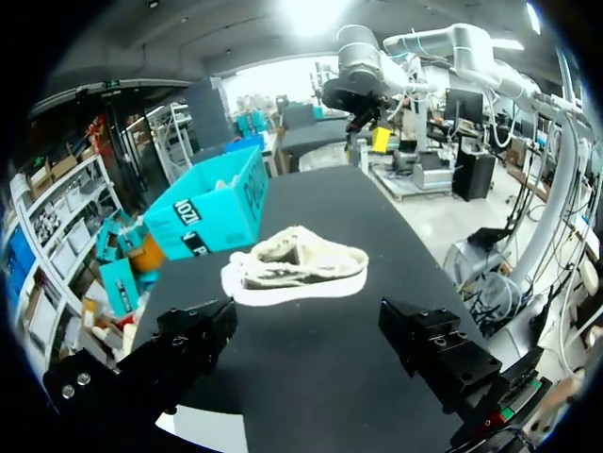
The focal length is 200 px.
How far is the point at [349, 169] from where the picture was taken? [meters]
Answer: About 0.77 metres.
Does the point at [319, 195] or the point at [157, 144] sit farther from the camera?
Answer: Farther: the point at [157, 144]
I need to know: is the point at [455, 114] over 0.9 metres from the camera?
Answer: yes
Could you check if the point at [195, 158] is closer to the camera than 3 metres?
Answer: yes
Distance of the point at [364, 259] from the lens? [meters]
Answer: The point at [364, 259] sits about 0.32 metres away.
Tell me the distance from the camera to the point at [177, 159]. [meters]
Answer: Approximately 3.06 metres.
